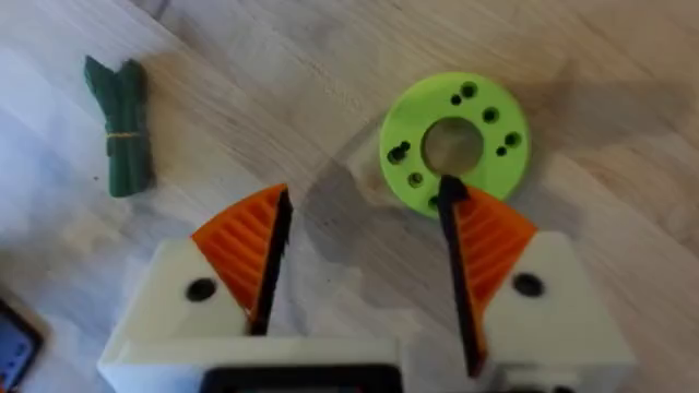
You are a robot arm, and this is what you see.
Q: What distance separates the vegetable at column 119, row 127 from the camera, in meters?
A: Maybe 0.280 meters.
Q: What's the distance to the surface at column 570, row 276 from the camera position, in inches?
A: Around 6.1 inches.
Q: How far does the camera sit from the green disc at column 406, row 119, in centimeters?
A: Estimated at 24.4 centimeters.
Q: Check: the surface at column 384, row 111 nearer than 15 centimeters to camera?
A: no
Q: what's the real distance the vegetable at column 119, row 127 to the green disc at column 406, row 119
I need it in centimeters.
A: Best guess: 20.0 centimeters.
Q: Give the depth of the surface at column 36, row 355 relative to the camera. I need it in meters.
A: Estimated at 0.351 meters.
